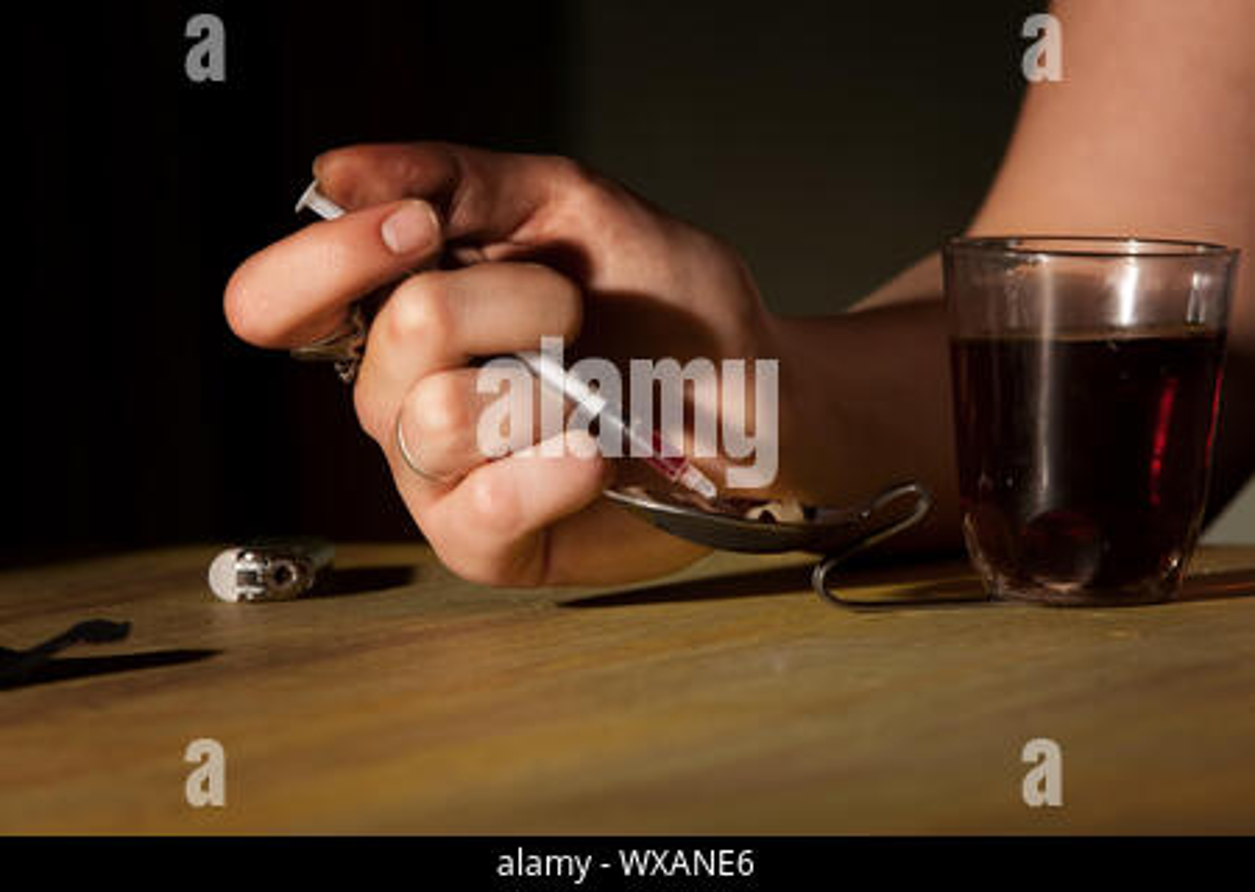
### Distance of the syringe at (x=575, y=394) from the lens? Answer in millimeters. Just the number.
580

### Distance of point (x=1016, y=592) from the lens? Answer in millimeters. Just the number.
572

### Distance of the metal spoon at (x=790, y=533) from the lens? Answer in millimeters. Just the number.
592

